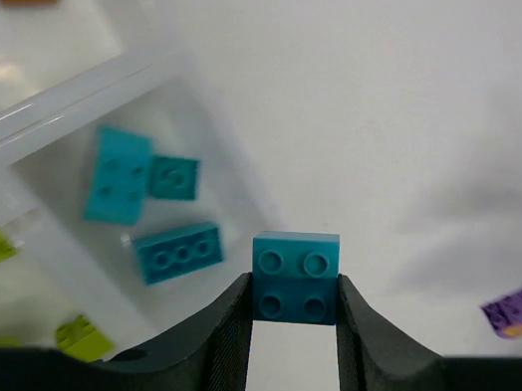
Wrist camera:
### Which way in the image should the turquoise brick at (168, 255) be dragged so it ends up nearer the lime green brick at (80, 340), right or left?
Left.

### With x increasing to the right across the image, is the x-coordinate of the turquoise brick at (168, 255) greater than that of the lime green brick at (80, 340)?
Yes.

